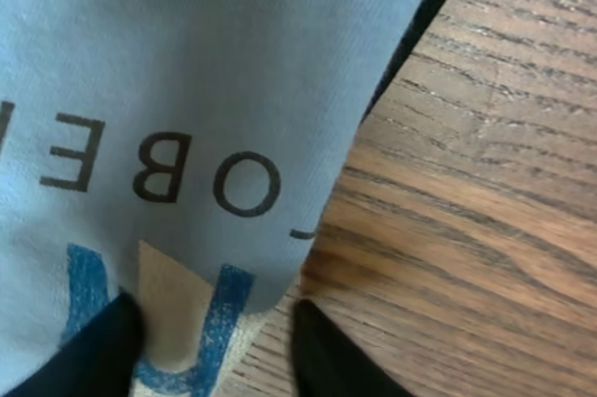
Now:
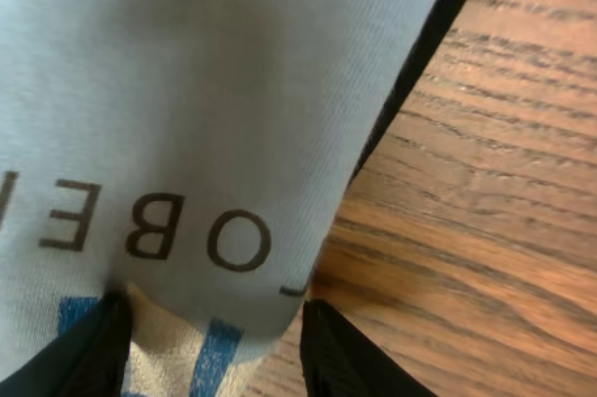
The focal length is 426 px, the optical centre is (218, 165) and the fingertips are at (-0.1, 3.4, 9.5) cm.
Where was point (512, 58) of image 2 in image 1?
out of view
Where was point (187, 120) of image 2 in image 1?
[192, 51]
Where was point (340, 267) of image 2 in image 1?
[343, 218]
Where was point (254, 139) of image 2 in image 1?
[261, 73]
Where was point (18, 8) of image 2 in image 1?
out of view
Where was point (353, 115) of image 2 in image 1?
[371, 48]
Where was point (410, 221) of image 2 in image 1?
[415, 169]
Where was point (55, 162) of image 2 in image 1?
[55, 94]
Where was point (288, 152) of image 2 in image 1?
[295, 88]
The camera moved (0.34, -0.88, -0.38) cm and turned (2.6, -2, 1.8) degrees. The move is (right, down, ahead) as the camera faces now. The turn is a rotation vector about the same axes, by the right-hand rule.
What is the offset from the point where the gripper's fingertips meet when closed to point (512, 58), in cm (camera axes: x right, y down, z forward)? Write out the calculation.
In image 1: out of view, so can't triangulate
Estimated depth ≈ 8.4 cm
Right of the camera = (x − centre x) × depth ÷ focal length = (512 − 218) × 8.4 ÷ 426 = 5.8 cm
Down from the camera = (y − centre y) × depth ÷ focal length = (58 − 165) × 8.4 ÷ 426 = -2.1 cm
Offset = (right, down, depth) − fingertips = (5.8, -2.1, 8.4) − (-0.1, 3.4, 9.5) = (5.9, -5.5, -1.1) cm
Between the fingers? no
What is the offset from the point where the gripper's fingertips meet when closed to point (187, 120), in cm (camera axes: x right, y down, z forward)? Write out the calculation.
In image 1: (192, 51)
Lens distortion: small
With the camera's turn undone = (192, 51) rotated by (-2.6, 2, -1.8) degrees = (204, 72)
Shift in y = 72 − 120 = -48 px
Pixels from centre = 72 − 165 = -93 px
Depth = (focal length × move down − pixels from centre × move ahead) ÷ shift = (426 × (-0.88) − (-93) × (-0.38)) ÷ (-48) = (-374.88 − 35.34) ÷ (-48) = -410.22 ÷ (-48) = 8.5 cm
Right of the camera = (x − centre x) × depth ÷ focal length = (187 − 218) × 8.5 ÷ 426 = -0.6 cm
Down from the camera = (y − centre y) × depth ÷ focal length = (120 − 165) × 8.5 ÷ 426 = -0.9 cm
Offset = (right, down, depth) − fingertips = (-0.6, -0.9, 8.5) − (-0.1, 3.4, 9.5) = (-0.5, -4.3, -1.0) cm
Between the fingers? no
